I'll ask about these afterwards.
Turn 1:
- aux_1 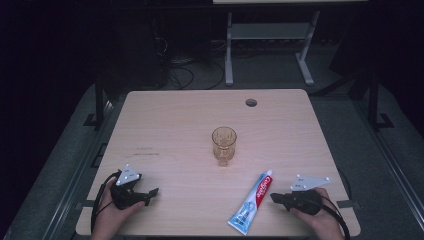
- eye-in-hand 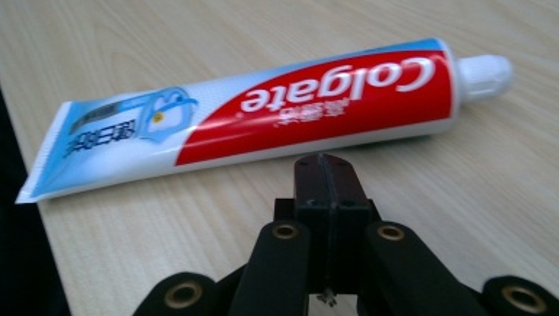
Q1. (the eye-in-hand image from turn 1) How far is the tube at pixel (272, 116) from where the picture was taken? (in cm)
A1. 12.4

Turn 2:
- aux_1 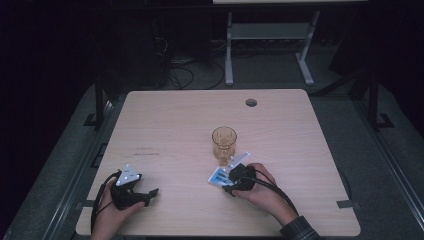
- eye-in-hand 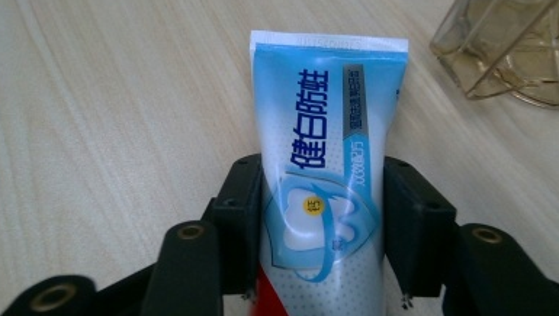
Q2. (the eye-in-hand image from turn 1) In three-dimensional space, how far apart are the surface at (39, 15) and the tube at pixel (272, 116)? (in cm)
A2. 23.6

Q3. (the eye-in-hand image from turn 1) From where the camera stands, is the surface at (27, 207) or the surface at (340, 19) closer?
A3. surface at (340, 19)

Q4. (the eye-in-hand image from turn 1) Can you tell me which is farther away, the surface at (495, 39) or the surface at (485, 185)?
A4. surface at (495, 39)

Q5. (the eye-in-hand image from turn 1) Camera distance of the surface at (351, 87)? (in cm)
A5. 11.7

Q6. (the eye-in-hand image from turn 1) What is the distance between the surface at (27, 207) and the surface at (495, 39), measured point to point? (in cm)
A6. 31.0

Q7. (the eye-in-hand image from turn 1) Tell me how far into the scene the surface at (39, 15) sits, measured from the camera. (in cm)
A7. 24.4

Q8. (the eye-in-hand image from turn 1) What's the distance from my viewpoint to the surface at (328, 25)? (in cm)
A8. 18.6

